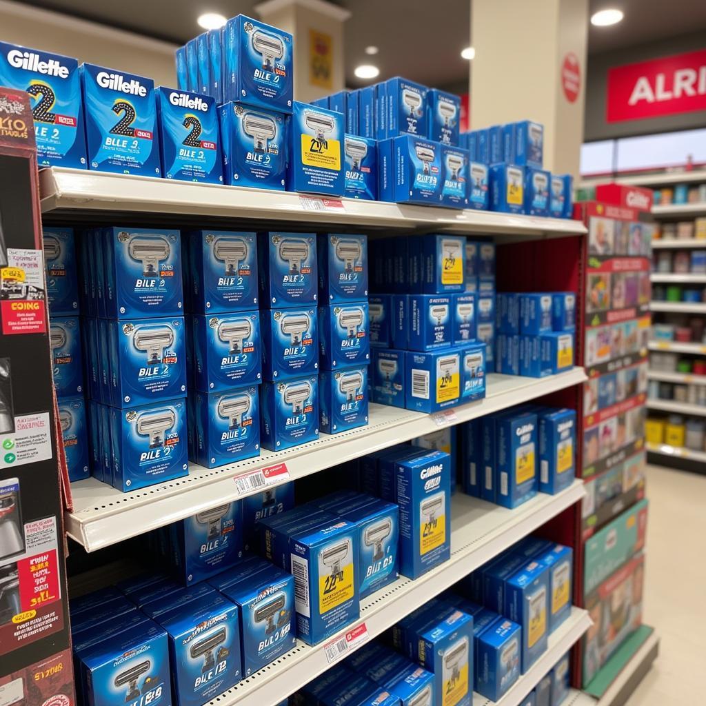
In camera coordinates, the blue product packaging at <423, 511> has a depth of 42.3 inches.
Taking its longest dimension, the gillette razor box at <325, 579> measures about 4.9 inches.
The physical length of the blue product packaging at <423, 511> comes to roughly 5.8 inches.
